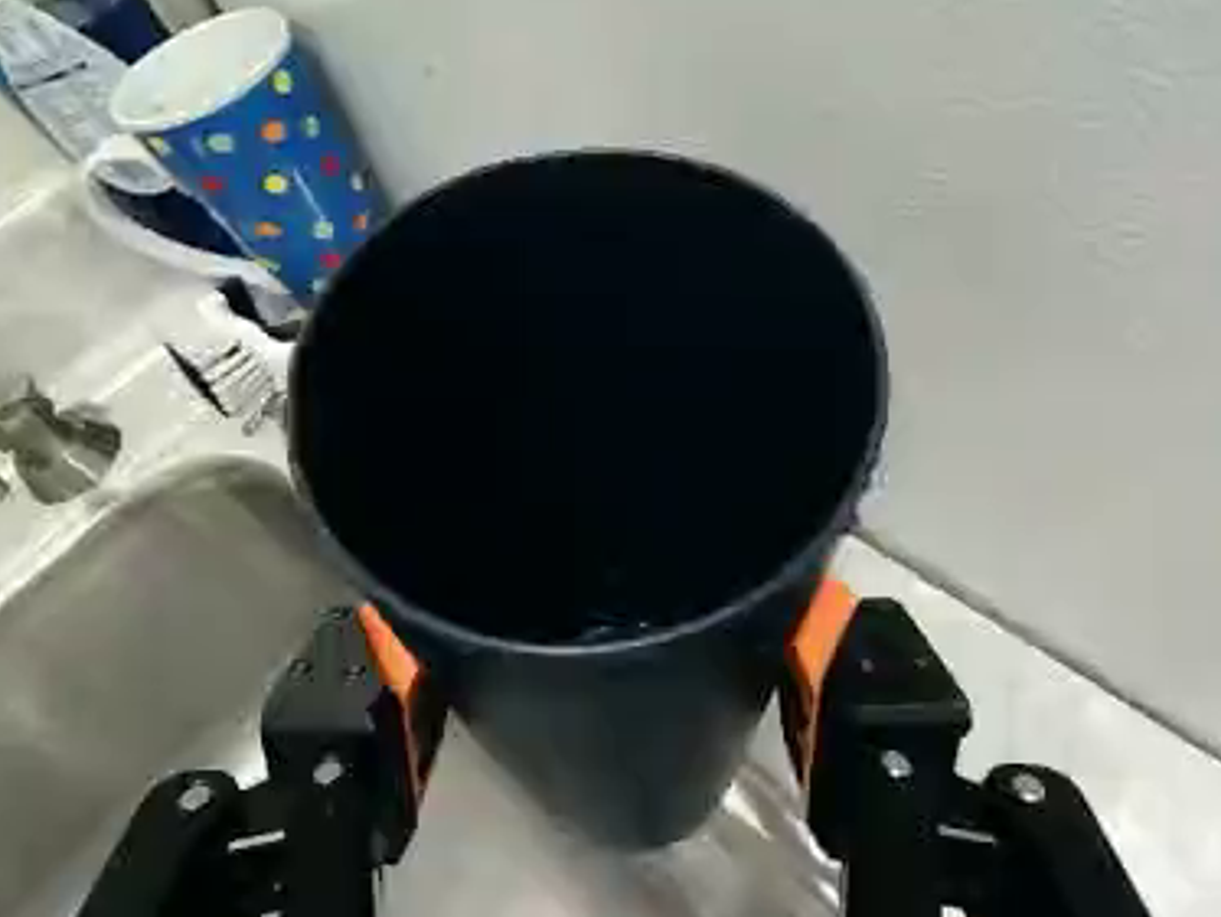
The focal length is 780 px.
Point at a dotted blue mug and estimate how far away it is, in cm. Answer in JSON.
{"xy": [230, 106], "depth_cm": 32.6}
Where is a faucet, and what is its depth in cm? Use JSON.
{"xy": [63, 448], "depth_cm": 41.0}
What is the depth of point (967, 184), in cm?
15.8
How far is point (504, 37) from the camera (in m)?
0.242
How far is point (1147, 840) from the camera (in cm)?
22.8
